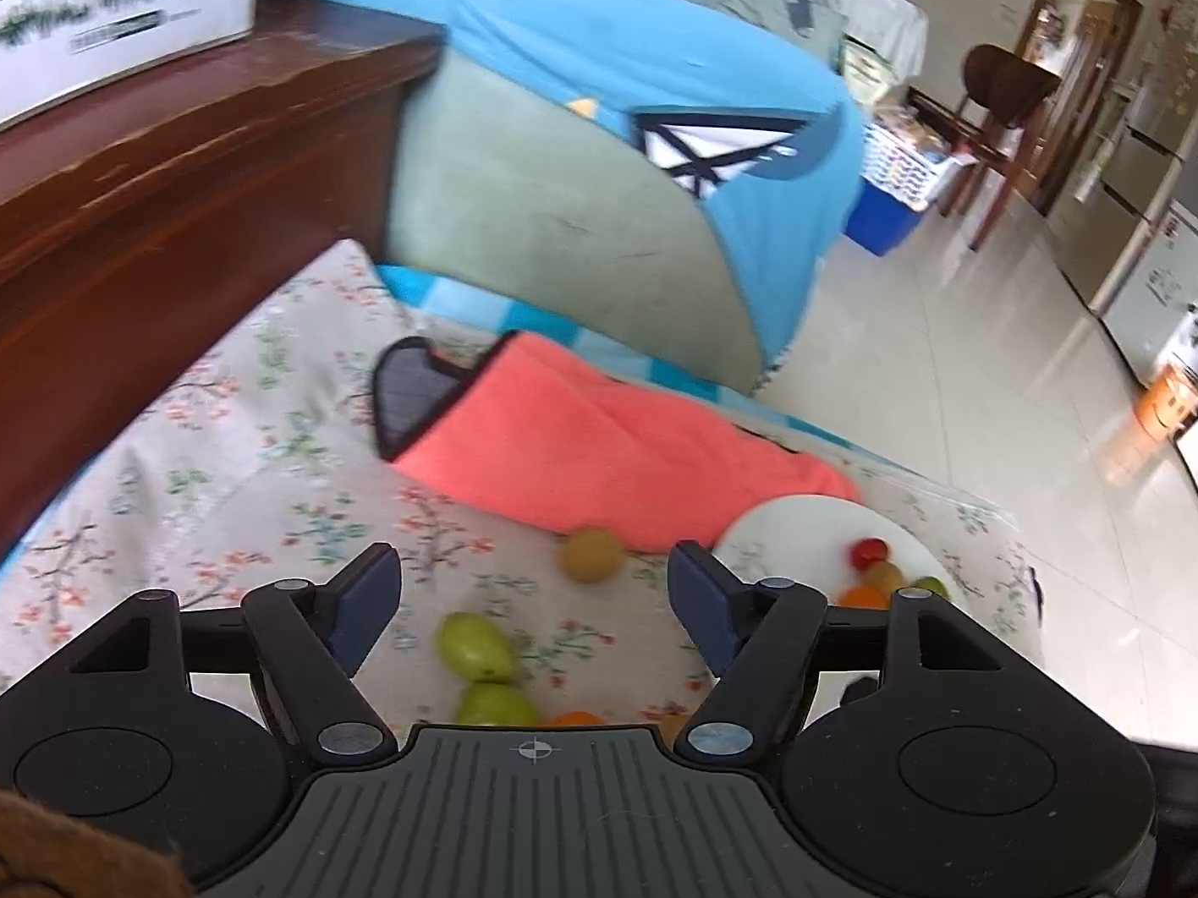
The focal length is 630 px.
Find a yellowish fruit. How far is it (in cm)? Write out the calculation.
Position in the image: (590, 556)
Edge pixels: (569, 577), (613, 533)
Apparent size = √((613 - 569)² + (577 - 533)²) = 62 px
Actual size ≈ 3.0 cm
Depth = focal length · actual size / apparent size = 630 · 3.0 / 62 = 30.5 cm
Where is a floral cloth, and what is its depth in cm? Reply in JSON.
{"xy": [251, 476], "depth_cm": 30.4}
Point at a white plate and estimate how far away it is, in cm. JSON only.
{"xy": [797, 537], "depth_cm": 34.1}
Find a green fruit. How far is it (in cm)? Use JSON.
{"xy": [473, 648], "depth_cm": 24.4}
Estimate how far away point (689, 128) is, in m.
0.36
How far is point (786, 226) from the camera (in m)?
0.37
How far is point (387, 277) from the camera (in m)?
0.44
